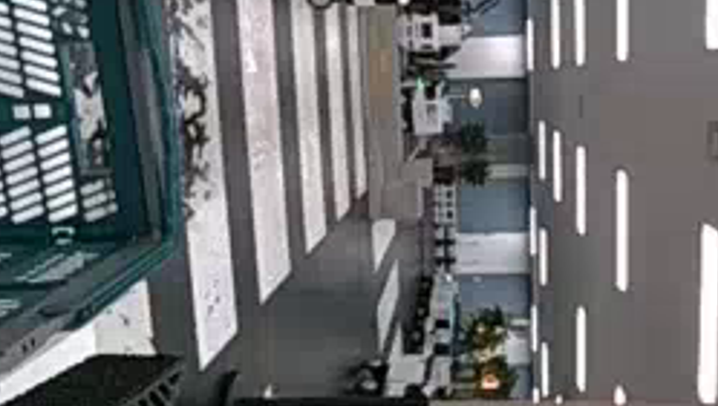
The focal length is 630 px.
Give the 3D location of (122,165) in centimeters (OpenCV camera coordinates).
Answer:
(-15.6, -2.6, 43.5)

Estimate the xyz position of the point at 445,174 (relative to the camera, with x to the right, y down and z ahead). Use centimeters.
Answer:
(198.1, -66.1, 1397.0)

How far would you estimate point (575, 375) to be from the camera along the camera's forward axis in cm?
911.6

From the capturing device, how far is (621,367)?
651.7 centimetres

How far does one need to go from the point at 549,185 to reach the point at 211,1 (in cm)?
999.0

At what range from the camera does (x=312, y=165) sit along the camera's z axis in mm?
4444

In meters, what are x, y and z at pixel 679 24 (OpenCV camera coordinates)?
(2.389, -1.334, 4.353)

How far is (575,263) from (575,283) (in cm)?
30.5

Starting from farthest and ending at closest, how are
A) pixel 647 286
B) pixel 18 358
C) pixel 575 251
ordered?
pixel 575 251 → pixel 647 286 → pixel 18 358

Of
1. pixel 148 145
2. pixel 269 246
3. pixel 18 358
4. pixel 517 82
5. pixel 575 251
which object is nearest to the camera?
pixel 18 358

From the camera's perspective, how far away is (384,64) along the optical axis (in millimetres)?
7289

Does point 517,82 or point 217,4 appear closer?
point 217,4

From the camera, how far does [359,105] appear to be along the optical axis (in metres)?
6.269

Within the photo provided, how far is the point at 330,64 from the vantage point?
4959 millimetres

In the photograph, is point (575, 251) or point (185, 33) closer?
point (185, 33)

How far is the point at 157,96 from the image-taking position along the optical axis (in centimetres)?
43.3

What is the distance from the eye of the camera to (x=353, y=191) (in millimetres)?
5870

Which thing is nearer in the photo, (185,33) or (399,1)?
(185,33)

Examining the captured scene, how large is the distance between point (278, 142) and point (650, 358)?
13.079ft

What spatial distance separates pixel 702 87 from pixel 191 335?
3.542m

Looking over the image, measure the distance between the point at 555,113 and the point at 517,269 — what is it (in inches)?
188.45

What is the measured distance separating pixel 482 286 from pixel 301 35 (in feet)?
36.625

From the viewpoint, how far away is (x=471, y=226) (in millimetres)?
14379
